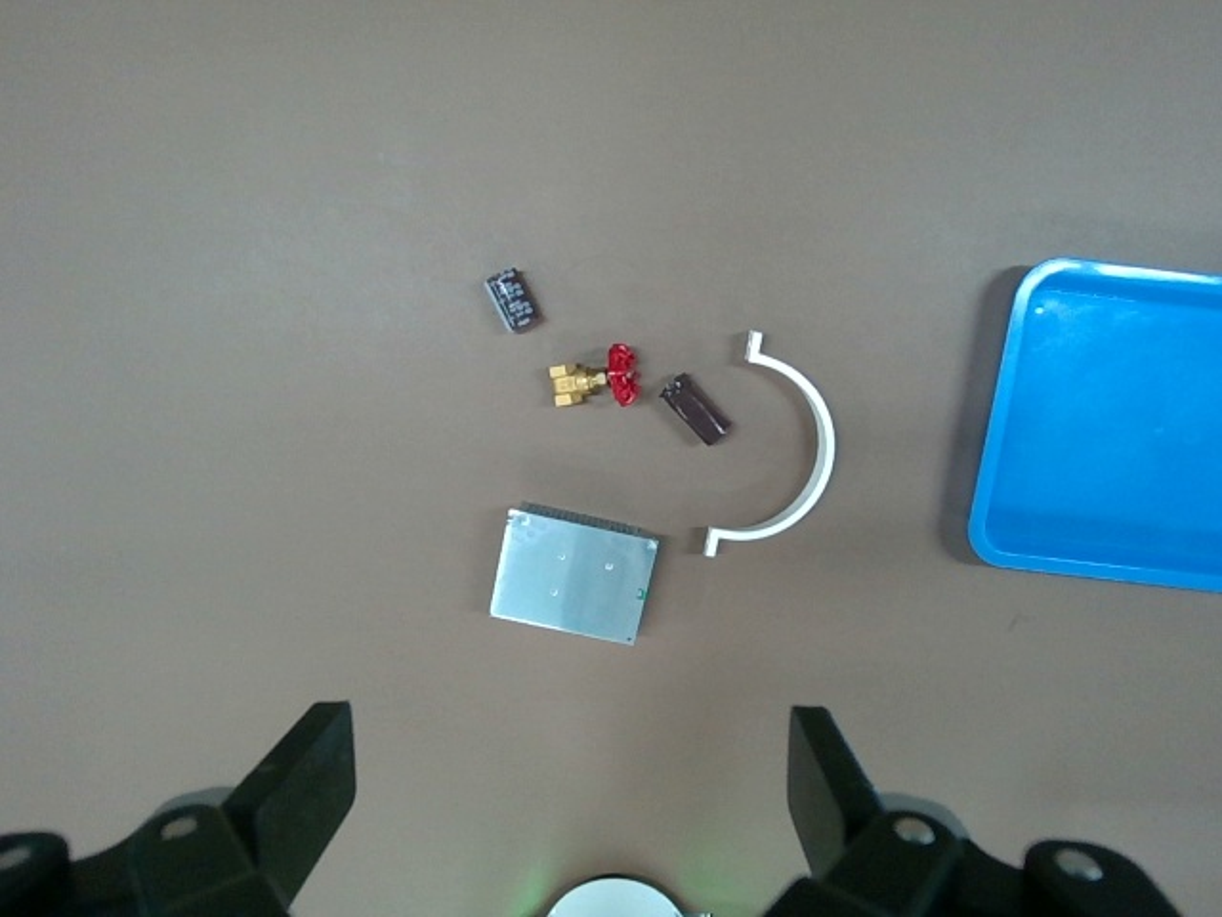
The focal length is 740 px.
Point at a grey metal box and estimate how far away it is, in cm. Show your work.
Location: (575, 574)
Opposite edges: (501, 558), (649, 589)
Size in pixels = √((649 - 501)² + (589 - 558)²) = 151 px
Actual size ≈ 13.0 cm
Distance from the camera = focal length · actual size / size in pixels = 740 · 13.0 / 151 = 63.7 cm
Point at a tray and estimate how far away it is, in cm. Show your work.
Location: (1108, 425)
Opposite edges: (1091, 578), (1126, 268)
Size in pixels = √((1126 - 1091)² + (578 - 268)²) = 312 px
Actual size ≈ 26.3 cm
Distance from the camera = focal length · actual size / size in pixels = 740 · 26.3 / 312 = 62.4 cm
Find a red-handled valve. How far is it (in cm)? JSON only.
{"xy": [602, 377], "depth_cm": 62.6}
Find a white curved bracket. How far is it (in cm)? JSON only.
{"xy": [825, 444], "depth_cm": 63.4}
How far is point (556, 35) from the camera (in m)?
0.599
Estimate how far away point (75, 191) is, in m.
0.623
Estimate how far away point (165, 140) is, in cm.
61.5
